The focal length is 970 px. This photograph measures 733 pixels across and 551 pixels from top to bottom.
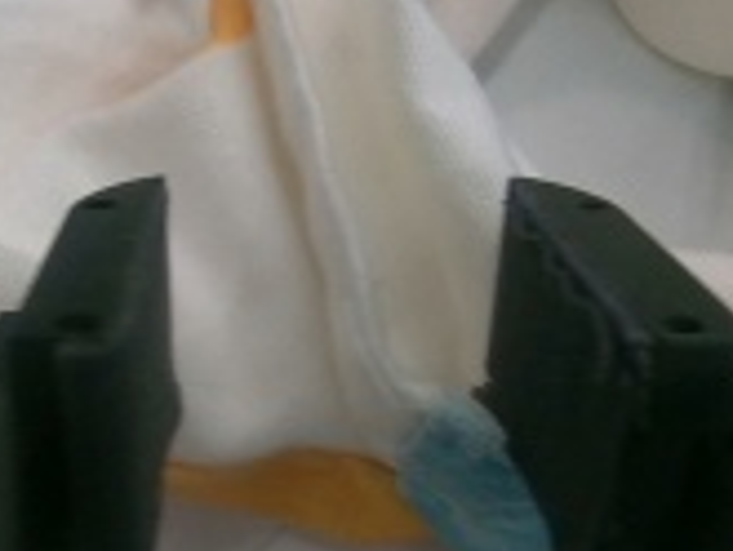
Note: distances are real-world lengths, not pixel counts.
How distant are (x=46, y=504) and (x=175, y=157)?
63 millimetres

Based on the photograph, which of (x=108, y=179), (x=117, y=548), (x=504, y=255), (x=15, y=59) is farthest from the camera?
(x=15, y=59)

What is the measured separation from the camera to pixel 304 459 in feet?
0.463

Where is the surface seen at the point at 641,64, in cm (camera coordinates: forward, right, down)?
(21.6, 5.8, -4.4)

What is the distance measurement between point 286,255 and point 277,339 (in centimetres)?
1.2

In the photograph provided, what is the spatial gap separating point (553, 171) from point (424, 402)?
0.091 meters

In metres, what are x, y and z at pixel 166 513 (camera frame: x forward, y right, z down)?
(0.154, -0.033, 0.039)

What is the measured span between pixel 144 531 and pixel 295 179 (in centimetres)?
6.1

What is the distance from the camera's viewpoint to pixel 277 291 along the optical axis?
0.131 m

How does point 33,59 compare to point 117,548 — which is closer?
point 117,548

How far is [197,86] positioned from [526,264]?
0.054 metres

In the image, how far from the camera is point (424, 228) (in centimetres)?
12.1

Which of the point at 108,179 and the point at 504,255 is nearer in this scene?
the point at 504,255

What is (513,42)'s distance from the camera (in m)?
0.210

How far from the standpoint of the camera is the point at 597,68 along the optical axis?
21.3 cm

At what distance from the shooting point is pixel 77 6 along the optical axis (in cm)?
17.4

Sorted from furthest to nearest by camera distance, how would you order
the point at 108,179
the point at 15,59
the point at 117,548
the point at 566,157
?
the point at 566,157, the point at 15,59, the point at 108,179, the point at 117,548

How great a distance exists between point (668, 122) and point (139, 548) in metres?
0.160

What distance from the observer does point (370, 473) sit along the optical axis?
0.142 meters

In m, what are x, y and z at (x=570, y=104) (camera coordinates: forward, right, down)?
(0.208, 0.041, -0.035)

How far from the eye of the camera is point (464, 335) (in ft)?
0.411

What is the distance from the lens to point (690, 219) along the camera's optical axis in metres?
0.197

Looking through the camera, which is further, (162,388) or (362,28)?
(362,28)
